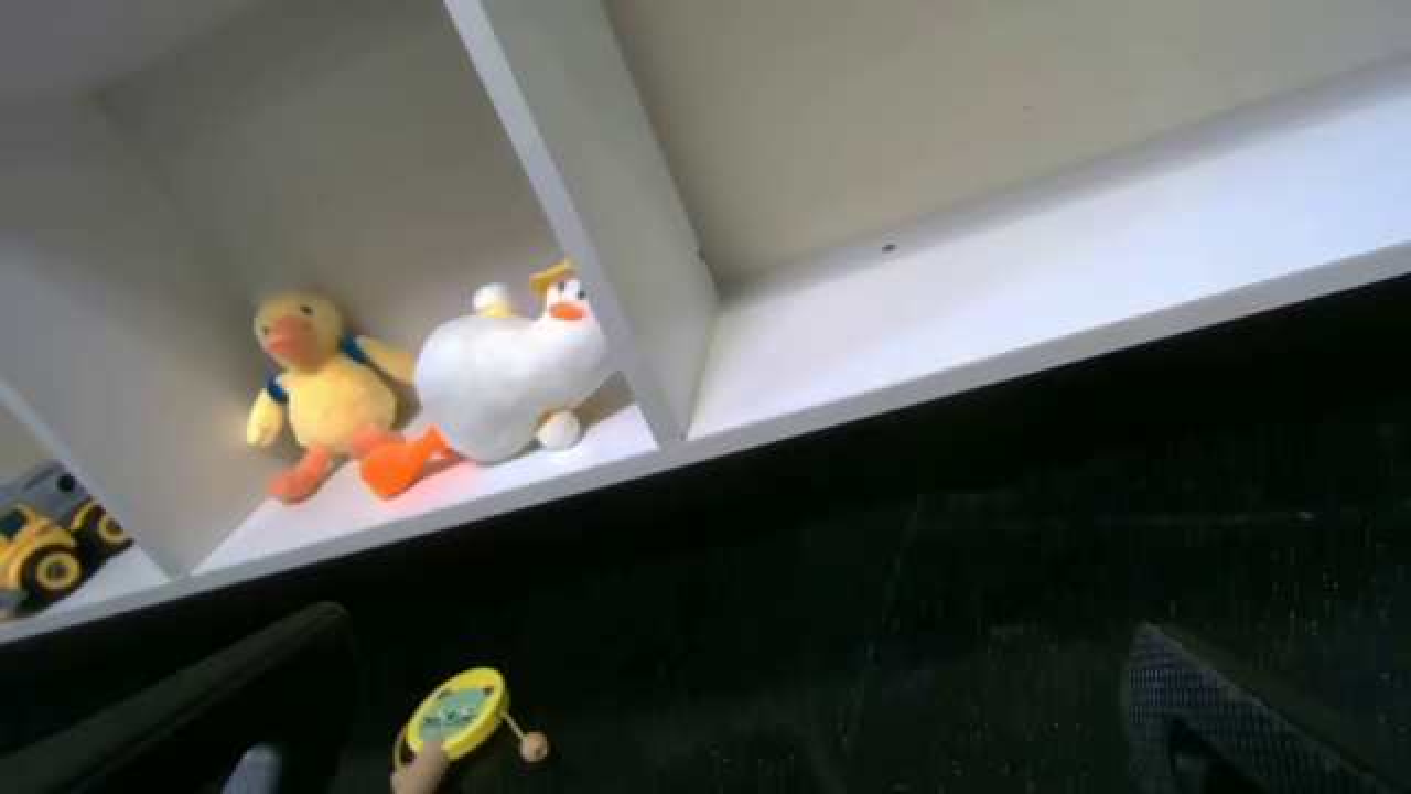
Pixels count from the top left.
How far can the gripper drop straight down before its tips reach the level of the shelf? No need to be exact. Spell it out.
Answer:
eight centimetres
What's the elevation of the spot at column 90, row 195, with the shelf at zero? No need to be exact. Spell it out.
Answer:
twenty centimetres
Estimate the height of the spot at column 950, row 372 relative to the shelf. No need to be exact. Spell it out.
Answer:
zero centimetres
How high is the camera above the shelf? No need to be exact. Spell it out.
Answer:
fifteen centimetres
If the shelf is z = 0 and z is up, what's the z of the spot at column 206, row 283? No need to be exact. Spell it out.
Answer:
thirteen centimetres
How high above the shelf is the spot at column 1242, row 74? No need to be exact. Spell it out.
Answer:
two centimetres
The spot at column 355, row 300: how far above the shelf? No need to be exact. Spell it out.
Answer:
nine centimetres
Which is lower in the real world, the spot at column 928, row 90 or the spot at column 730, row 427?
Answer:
the spot at column 730, row 427
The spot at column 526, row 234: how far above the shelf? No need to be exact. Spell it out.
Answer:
nine centimetres
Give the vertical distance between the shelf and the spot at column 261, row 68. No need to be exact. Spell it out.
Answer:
twenty-two centimetres
